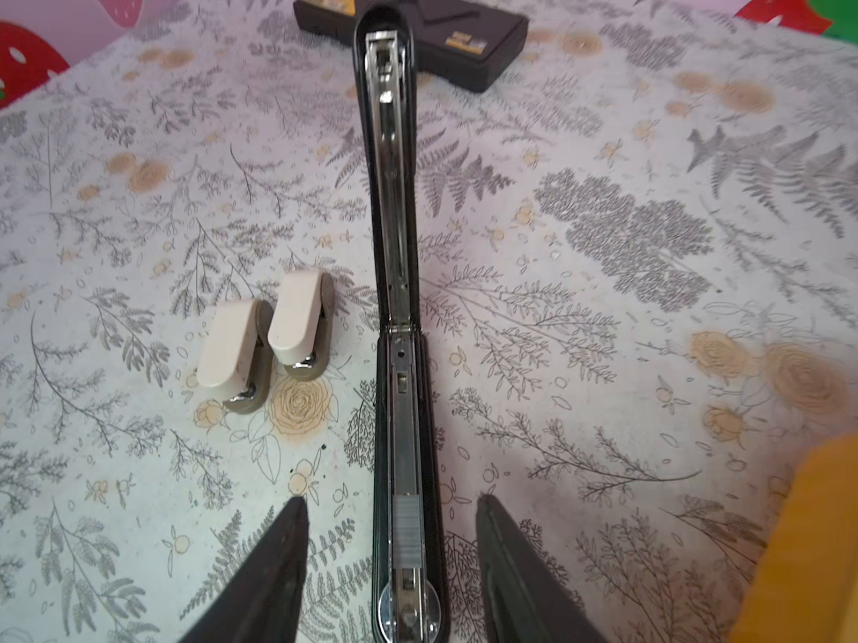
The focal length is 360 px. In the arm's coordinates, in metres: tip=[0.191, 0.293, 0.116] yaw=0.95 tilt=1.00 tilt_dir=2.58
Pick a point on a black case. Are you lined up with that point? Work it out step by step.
Black case: pixel (471, 38)
Spot straight below the gripper: (406, 525)
Error right in the image ≈ 0.073 m
Error up in the image ≈ 0.371 m
Image right, in the arm's axes = (cos(yaw), sin(yaw)) = (cos(0.95), sin(0.95)) = (0.582, 0.813)
Image up, in the arm's axes = (-sin(yaw), cos(yaw)) = (-0.813, 0.582)
Move = error right × image right + error up × image up = 0.073 × (0.582, 0.813) + 0.371 × (-0.813, 0.582) = (-0.259, 0.275) m
Target = tip + move = (0.191, 0.293) + (-0.259, 0.275) = (-0.068, 0.568) m
Distance to move = √((-0.259)² + 0.275²) = 0.378 m
Lined up (within 0.02 m)? 0.378 ≥ 0.02, so no
